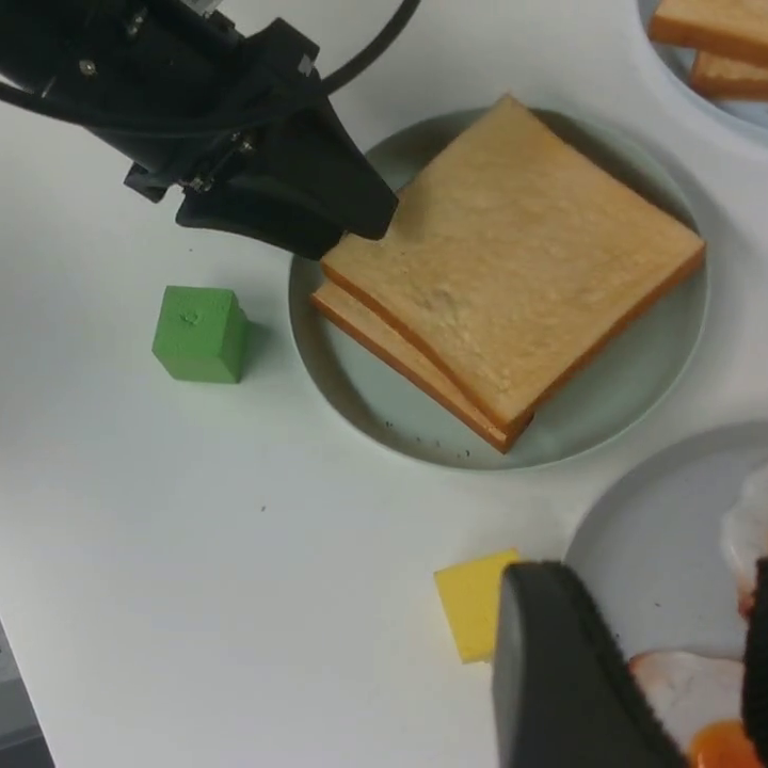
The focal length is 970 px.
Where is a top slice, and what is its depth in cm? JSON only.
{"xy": [526, 254], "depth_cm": 41.5}
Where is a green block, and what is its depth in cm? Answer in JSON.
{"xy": [204, 323], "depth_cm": 44.8}
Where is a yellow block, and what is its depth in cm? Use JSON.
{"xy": [469, 582], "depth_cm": 37.9}
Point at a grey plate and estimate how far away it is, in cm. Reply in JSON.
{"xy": [644, 558], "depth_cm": 39.8}
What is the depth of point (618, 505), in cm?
40.1
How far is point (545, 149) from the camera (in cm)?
42.7
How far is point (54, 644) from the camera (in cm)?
44.4
